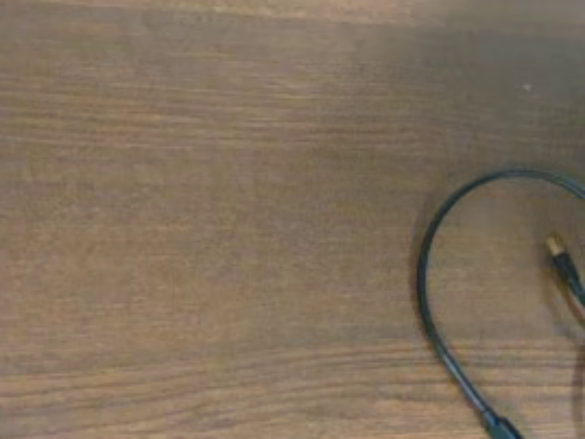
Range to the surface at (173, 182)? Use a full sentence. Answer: The surface at (173, 182) sits 44.3 cm from the camera.
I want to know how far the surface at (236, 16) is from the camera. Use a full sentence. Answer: The distance from the camera to the surface at (236, 16) is 49.5 cm.
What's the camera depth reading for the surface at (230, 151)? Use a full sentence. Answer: The z-distance from the camera to the surface at (230, 151) is 45.8 cm.
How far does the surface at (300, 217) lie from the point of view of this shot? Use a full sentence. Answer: The surface at (300, 217) lies at roughly 45.2 cm from the camera.
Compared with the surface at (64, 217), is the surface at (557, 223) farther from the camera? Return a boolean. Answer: True
